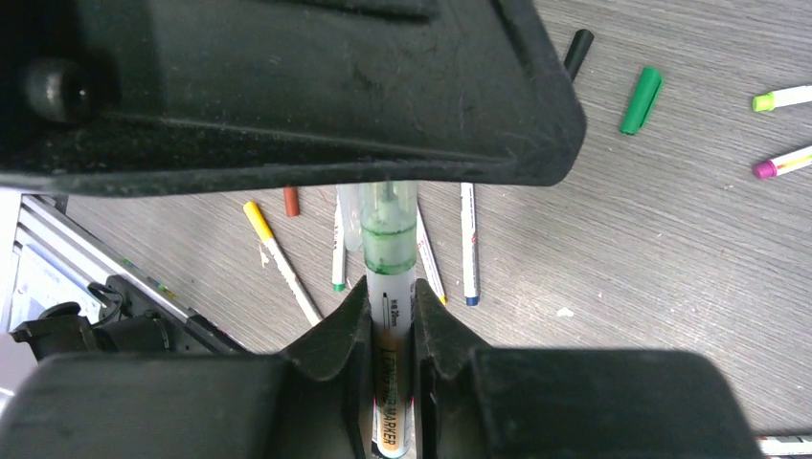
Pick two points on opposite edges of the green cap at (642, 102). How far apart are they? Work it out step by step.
True size ≈ 4.3 cm
Opposite edges: (630, 135), (655, 69)
Size in the image = √((655 - 630)² + (135 - 69)²) = 71 px
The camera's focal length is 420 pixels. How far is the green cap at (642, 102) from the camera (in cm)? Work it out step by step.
Depth = focal length · true size / size in the image = 420 · 4.3 / 71 = 25.4 cm
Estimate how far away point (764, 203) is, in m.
0.251
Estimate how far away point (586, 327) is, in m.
0.298
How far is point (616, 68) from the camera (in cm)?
27.7
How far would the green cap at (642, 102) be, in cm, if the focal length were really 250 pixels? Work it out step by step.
Depth = focal length · true size / size in the image = 250 · 4.3 / 71 = 15.1 cm
